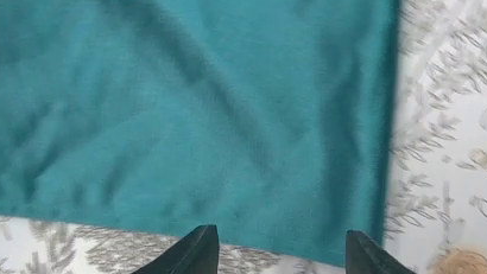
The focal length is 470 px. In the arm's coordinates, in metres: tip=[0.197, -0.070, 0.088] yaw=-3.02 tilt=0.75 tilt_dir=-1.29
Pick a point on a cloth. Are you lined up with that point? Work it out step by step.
Cloth: pixel (155, 63)
Going straight down, the gripper lands at: (302, 204)
Error right in the picture: about -0.072 m
Error up in the picture: about 0.065 m
Picture right, in the arm's axes = (cos(yaw), sin(yaw)) = (cos(-3.02), sin(-3.02)) = (-0.993, -0.121)
Picture up, in the arm's axes = (-sin(yaw), cos(yaw)) = (0.121, -0.993)
Move = error right * picture right + error up * picture up = -0.072 * (-0.993, -0.121) + 0.065 * (0.121, -0.993) = (0.079, -0.056) m
New position = tip + move = (0.197, -0.070) + (0.079, -0.056) = (0.276, -0.126) m
Length of the move = sqrt(0.079^2 + (-0.056)^2) = 0.097 m
Lined up (within 0.02 m)? 0.097 >= 0.02, so no
